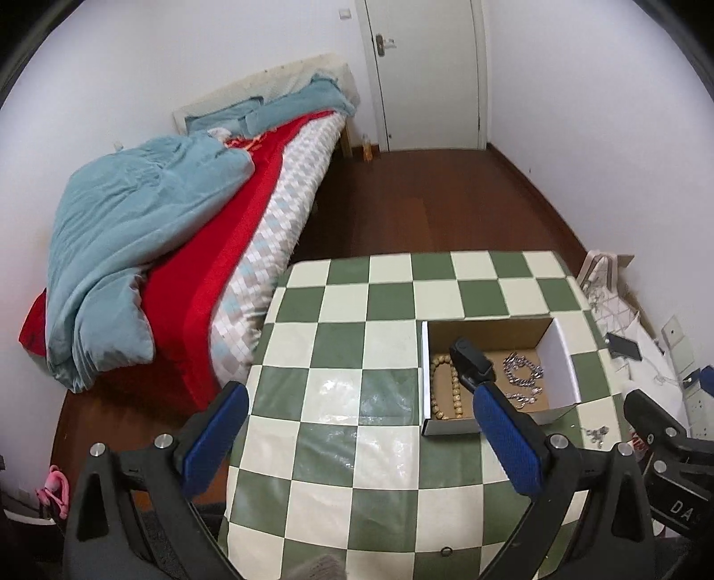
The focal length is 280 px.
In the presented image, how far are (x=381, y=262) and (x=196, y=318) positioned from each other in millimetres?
341

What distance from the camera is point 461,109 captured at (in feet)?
5.453

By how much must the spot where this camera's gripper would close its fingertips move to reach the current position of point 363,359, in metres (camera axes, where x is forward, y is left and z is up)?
(0.240, -0.006, -0.043)

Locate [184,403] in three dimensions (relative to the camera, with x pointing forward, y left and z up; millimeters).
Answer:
(508, 402, -231)

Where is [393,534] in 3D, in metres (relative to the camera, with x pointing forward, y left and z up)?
(0.217, -0.037, -0.251)

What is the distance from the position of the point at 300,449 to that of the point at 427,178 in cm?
171.8

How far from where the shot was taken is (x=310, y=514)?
242 millimetres

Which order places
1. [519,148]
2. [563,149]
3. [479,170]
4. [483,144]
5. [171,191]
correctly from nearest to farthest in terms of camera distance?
[171,191], [563,149], [519,148], [479,170], [483,144]

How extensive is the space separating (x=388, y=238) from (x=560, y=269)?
2.926 feet

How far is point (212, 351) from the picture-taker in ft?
1.331

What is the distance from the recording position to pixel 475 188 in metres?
1.463

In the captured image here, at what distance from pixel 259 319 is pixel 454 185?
1493mm

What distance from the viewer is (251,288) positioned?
0.496m

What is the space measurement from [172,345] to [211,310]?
0.101m

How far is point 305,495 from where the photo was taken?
0.849 feet

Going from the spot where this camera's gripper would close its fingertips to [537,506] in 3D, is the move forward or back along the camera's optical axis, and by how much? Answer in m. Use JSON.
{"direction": "back", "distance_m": 0.087}

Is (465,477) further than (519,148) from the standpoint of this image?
No

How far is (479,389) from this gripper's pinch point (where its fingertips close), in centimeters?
5.8

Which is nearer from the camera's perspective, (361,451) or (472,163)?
(361,451)

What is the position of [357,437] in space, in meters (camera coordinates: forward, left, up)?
(0.301, 0.002, -0.161)

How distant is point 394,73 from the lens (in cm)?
148.6

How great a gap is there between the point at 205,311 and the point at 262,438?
23.6 cm

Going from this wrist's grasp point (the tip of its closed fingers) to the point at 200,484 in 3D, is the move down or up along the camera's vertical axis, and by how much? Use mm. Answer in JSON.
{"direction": "down", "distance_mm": 21}

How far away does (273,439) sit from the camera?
30.9 centimetres

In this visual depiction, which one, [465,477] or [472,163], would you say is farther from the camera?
[472,163]

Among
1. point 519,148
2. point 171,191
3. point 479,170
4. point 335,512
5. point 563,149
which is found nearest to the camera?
point 335,512

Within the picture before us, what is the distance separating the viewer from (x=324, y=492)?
0.259m
